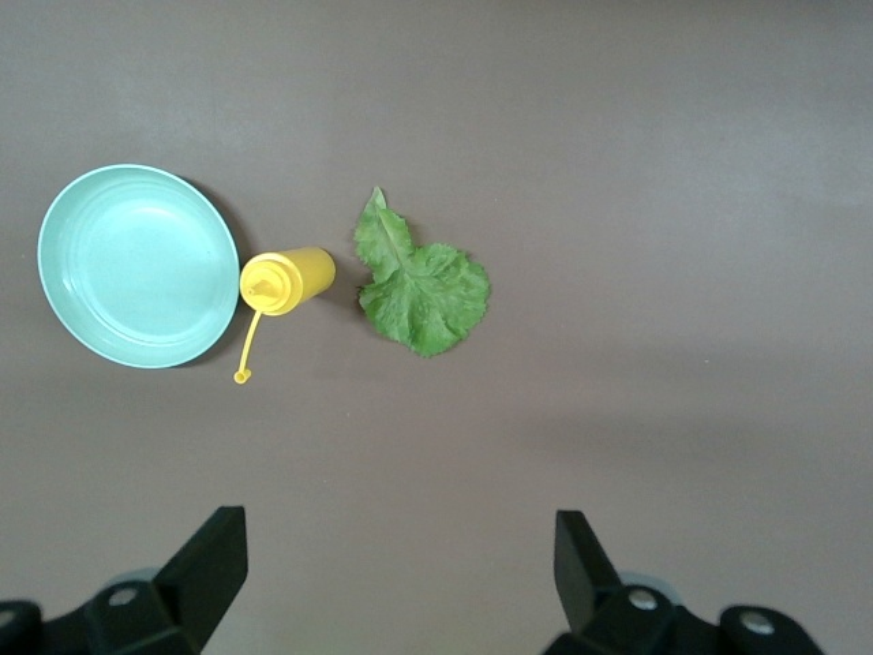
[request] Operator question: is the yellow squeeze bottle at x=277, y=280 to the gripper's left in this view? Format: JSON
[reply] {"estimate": true}
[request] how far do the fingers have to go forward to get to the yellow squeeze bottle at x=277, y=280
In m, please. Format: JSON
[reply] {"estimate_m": 0.233}
